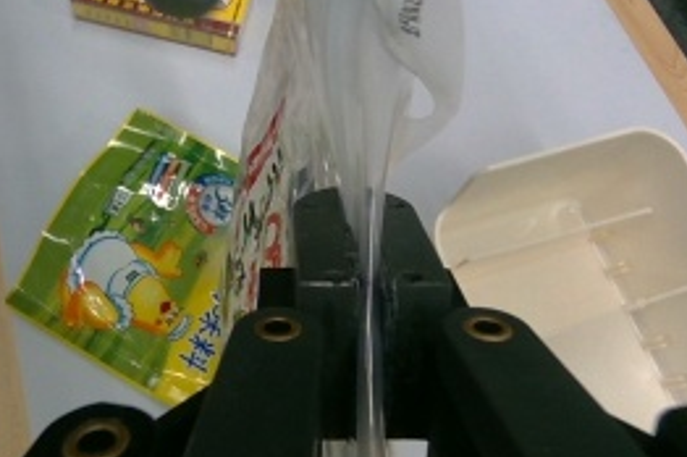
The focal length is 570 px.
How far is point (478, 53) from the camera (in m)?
0.441
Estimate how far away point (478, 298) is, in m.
0.363
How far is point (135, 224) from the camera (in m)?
0.331
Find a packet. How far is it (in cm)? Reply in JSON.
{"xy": [116, 290], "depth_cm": 32.5}
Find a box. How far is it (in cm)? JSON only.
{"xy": [116, 9], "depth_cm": 39.7}
